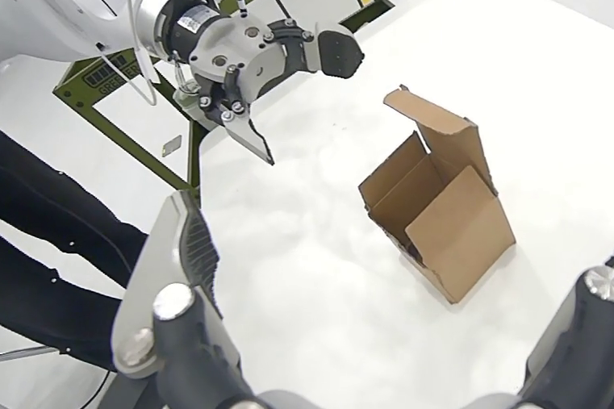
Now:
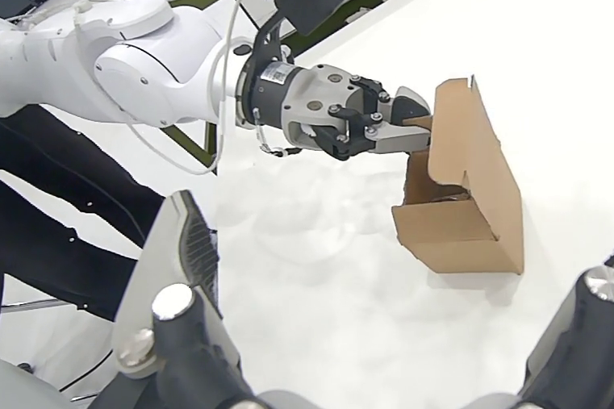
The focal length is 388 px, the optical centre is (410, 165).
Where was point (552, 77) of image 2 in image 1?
[516, 87]
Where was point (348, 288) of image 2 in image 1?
[334, 299]
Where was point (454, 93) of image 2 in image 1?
moved
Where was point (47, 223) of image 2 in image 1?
[28, 264]
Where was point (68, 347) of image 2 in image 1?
[51, 397]
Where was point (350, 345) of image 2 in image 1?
[339, 354]
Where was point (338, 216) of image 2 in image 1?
[322, 232]
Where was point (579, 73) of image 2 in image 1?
[541, 82]
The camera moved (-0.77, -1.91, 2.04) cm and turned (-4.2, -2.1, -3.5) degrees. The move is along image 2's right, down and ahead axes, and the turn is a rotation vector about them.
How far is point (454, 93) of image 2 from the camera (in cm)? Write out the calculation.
Same point in image 1: it moved, so can't triangulate
Depth by eye ≈ 25.9 cm
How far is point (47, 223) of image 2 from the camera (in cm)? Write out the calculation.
Same point in image 1: (28, 264)
Lens distortion: too large to triangulate
Depth by eye ≈ 80.4 cm
